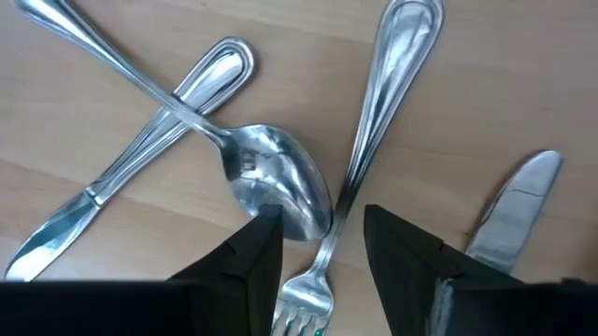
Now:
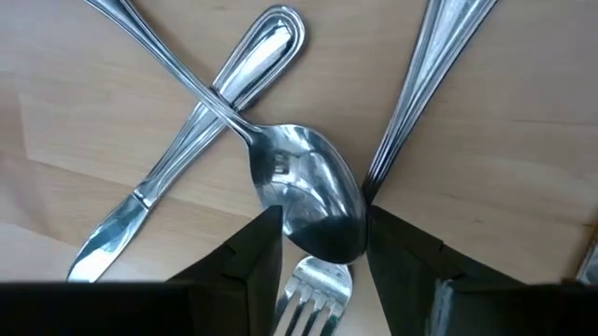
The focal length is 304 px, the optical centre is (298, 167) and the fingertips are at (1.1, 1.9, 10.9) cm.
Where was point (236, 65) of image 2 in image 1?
[196, 80]
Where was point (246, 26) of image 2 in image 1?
[205, 48]
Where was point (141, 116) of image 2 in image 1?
[100, 117]
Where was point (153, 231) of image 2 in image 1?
[102, 229]
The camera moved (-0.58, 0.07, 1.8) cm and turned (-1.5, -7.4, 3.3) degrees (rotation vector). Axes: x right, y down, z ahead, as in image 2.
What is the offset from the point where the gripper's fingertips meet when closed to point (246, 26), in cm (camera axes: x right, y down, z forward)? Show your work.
Match in image 1: (205, 48)
Lens distortion: small
With the camera's turn undone = (205, 48) rotated by (1.5, 7.4, -3.3) degrees = (239, 47)
Shift in y = 47 - 26 = 21 px
Pixels from centre = 47 - 167 = -120 px
Depth = (focal length × move down - pixels from centre × move ahead) / shift = (304 × 0.07 - (-120) × 1.8) / 21 = (21.28 - (-216)) / 21 = 237.28 / 21 = 11.3 cm
Right of the camera = (x - centre x) × depth / focal length = (246 - 298) × 11.3 / 304 = -1.9 cm
Down from the camera = (y - centre y) × depth / focal length = (26 - 167) × 11.3 / 304 = -5.2 cm
From the fingertips = (right, down, depth) - fingertips = (-1.9, -5.2, 11.3) - (1.1, 1.9, 10.9) = (-3.0, -7.1, 0.4) cm
Between the fingers? no
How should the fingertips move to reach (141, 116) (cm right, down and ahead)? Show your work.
Match in image 1: (100, 117)
Lens distortion: small
With the camera's turn undone = (100, 117) rotated by (1.5, 7.4, -3.3) degrees = (149, 122)
Shift in x = 149 - 141 = 8 px, too small to triangulate
Estimated depth ≈ 14.1 cm
Right of the camera = (x - centre x) × depth / focal length = (141 - 298) × 14.1 / 304 = -7.3 cm
Down from the camera = (y - centre y) × depth / focal length = (116 - 167) × 14.1 / 304 = -2.4 cm
From the fingertips = (right, down, depth) - fingertips = (-7.3, -2.4, 14.1) - (1.1, 1.9, 10.9) = (-8.4, -4.3, 3.2) cm
Between the fingers? no
